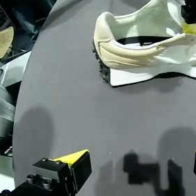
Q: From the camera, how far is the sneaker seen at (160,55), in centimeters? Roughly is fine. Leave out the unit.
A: 19
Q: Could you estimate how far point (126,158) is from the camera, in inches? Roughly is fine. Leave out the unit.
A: 8
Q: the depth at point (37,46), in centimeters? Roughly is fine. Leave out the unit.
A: 43
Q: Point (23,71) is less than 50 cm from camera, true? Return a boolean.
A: false
